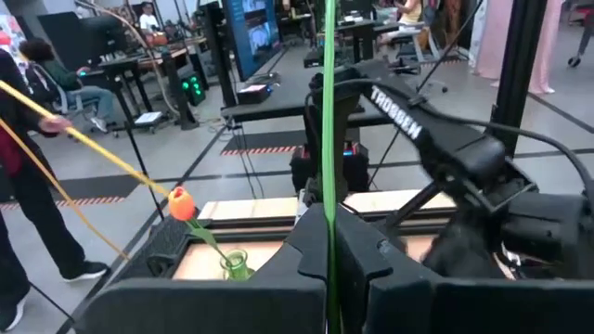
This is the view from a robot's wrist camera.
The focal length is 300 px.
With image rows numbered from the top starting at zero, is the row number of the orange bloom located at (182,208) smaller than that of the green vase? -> yes
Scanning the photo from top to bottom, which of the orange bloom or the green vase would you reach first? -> the orange bloom
